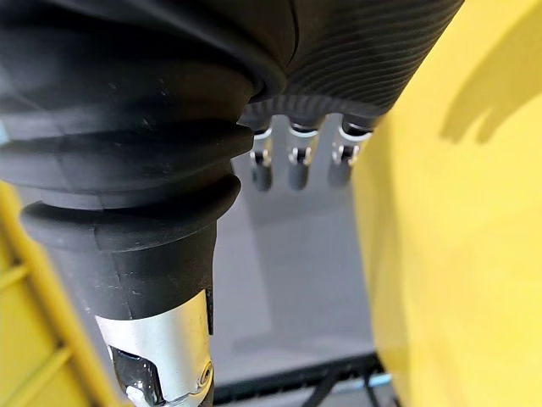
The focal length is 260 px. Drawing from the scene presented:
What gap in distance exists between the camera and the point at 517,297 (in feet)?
0.387

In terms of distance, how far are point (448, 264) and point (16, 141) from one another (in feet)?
0.682

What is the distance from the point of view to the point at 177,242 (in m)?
0.067

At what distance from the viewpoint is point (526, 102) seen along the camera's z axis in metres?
0.092

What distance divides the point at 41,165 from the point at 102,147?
0.038 feet

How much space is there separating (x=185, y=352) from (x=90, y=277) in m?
0.041

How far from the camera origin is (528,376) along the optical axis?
0.119 meters

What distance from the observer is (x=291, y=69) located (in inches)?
2.98

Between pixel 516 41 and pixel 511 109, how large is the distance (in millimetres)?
24

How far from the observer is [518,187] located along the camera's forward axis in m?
0.105

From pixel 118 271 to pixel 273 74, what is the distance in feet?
0.204

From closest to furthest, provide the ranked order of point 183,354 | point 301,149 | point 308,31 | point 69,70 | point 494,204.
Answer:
point 69,70
point 308,31
point 183,354
point 494,204
point 301,149

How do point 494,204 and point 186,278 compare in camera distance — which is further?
point 494,204

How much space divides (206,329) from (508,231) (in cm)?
13.7

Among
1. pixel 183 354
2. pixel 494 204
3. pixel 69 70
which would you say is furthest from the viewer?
pixel 494 204

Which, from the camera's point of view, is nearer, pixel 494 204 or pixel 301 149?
pixel 494 204

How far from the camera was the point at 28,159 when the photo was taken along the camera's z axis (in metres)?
0.046

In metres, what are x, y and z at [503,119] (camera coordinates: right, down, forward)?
(0.097, -0.039, 0.104)

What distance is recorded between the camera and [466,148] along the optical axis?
128 mm

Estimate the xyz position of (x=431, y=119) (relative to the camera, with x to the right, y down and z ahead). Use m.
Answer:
(0.096, -0.055, 0.149)

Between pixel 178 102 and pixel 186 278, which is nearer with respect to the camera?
pixel 178 102

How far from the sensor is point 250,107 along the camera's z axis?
9.5cm

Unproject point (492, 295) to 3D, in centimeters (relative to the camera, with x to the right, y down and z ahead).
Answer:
(11.9, 4.3, 13.3)
